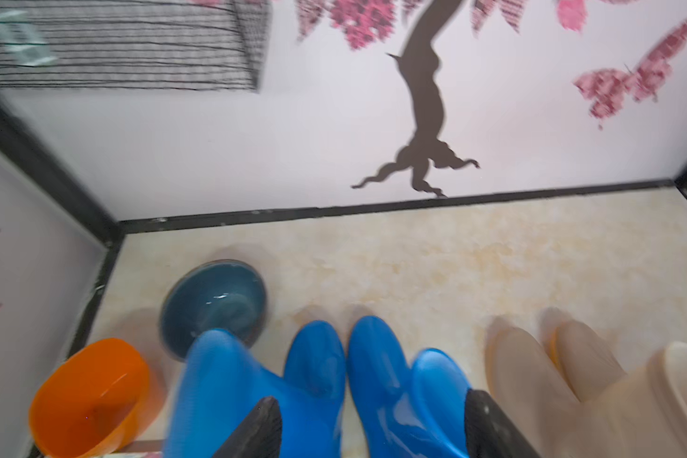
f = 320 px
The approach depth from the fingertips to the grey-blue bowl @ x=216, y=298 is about 326 mm.
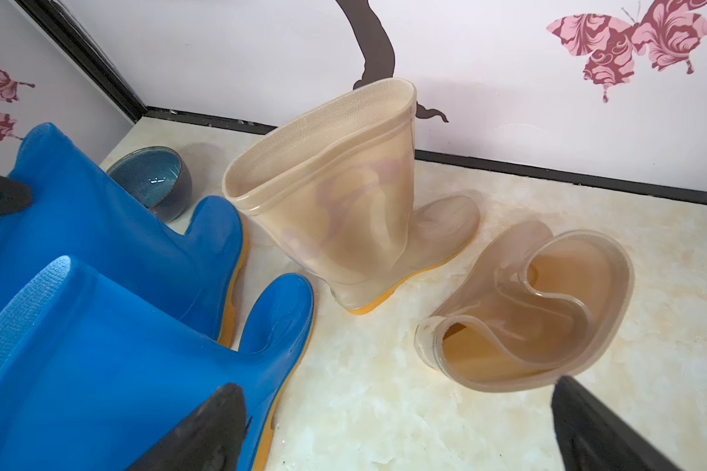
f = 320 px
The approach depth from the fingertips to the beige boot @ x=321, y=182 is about 172 mm.
